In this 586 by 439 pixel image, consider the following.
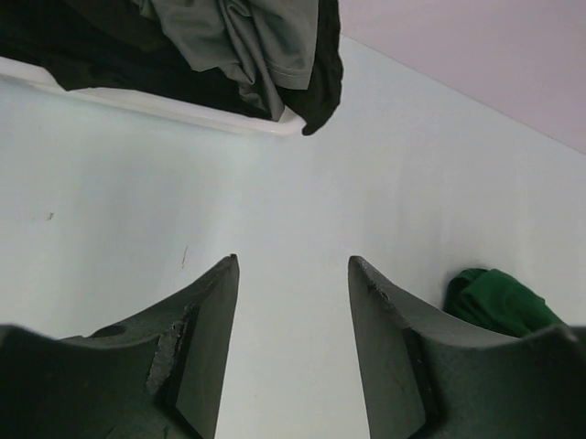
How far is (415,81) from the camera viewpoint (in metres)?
0.600

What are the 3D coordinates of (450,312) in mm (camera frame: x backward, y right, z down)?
(-525, 228, 133)

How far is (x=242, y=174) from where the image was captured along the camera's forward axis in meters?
0.450

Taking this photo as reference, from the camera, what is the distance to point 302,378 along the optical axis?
1.433 feet

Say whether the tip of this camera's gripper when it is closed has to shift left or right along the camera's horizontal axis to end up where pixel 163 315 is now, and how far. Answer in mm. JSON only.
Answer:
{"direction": "left", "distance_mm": 30}

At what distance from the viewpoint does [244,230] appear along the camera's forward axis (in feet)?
1.441

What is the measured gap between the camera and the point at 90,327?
0.360 meters

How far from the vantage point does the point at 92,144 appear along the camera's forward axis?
38.8 cm

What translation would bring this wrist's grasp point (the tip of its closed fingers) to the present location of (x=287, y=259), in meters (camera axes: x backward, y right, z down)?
(-0.305, -0.009, 0.029)

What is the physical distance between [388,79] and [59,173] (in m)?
0.484

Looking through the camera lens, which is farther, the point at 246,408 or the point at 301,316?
the point at 301,316

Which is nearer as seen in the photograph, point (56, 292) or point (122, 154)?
point (56, 292)

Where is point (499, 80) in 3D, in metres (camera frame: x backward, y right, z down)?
(-0.594, 0.341, -0.239)

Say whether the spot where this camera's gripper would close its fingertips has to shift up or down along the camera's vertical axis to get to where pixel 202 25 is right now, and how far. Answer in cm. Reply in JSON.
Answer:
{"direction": "up", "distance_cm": 18.7}

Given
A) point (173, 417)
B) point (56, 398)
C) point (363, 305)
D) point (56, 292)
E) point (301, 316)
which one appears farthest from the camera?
point (301, 316)

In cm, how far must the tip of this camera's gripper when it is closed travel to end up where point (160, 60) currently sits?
25.0

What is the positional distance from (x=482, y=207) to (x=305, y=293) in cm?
36.0

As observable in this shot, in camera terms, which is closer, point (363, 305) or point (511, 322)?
point (363, 305)

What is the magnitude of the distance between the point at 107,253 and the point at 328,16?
35.1 centimetres

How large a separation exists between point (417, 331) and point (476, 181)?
2.024ft

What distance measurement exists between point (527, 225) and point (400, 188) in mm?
287

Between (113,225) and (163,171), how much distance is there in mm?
82

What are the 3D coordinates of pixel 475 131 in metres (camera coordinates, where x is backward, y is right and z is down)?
(-0.636, 0.321, -0.163)

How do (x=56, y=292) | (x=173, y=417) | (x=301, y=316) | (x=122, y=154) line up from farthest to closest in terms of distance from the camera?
(x=301, y=316)
(x=122, y=154)
(x=56, y=292)
(x=173, y=417)

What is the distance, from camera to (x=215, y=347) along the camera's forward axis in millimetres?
112

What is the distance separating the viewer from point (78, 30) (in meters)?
0.280

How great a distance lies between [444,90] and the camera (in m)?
0.625
